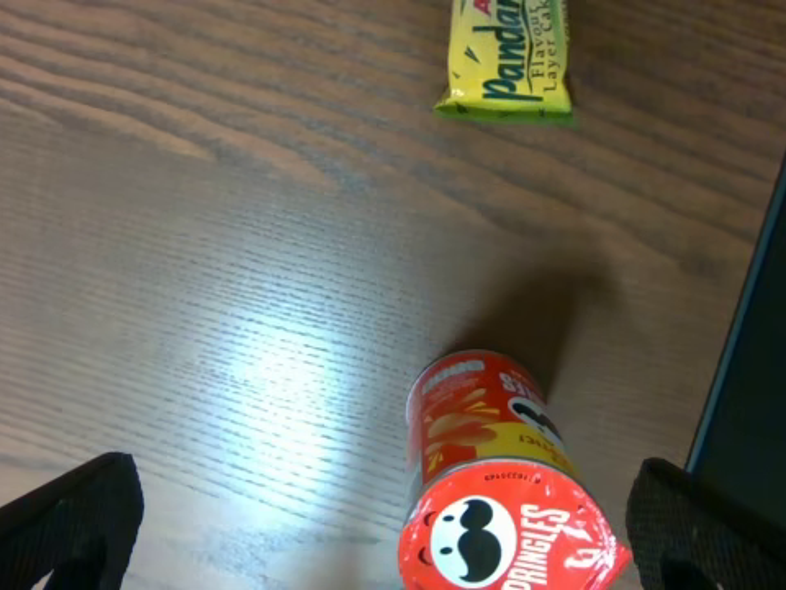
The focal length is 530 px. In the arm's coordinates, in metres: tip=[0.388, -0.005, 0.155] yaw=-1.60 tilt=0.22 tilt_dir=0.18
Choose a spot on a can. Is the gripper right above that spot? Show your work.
Can: pixel (505, 530)
Where the gripper would land: (395, 285)
Offset right in the image ≈ 0.040 m
Offset up in the image ≈ -0.061 m
Image right, in the arm's axes = (cos(yaw), sin(yaw)) = (cos(-1.60), sin(-1.60)) = (-0.029, -1.000)
Image up, in the arm's axes = (-sin(yaw), cos(yaw)) = (1.000, -0.029)
Move = offset right · image right + offset up · image up = 0.040 · (-0.029, -1.000) + (-0.061) · (1.000, -0.029) = (-0.062, -0.038) m
Goal = tip + move = (0.388, -0.005) + (-0.062, -0.038) = (0.326, -0.043) m
Length of the move = √((-0.062)² + (-0.038)²) = 0.073 m
Lined up (within 0.02 m)? 0.073 ≥ 0.02, so no
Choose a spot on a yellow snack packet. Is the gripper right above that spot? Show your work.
Yellow snack packet: pixel (510, 33)
Where the gripper would land: (395, 285)
Offset right in the image ≈ 0.044 m
Offset up in the image ≈ 0.105 m
Image right, in the arm's axes = (cos(yaw), sin(yaw)) = (cos(-1.60), sin(-1.60)) = (-0.029, -1.000)
Image up, in the arm's axes = (-sin(yaw), cos(yaw)) = (1.000, -0.029)
Move = offset right · image right + offset up · image up = 0.044 · (-0.029, -1.000) + 0.105 · (1.000, -0.029) = (0.104, -0.047) m
Goal = tip + move = (0.388, -0.005) + (0.104, -0.047) = (0.492, -0.052) m
Length of the move = √(0.104² + (-0.047)²) = 0.114 m
Lined up (within 0.02 m)? 0.114 ≥ 0.02, so no
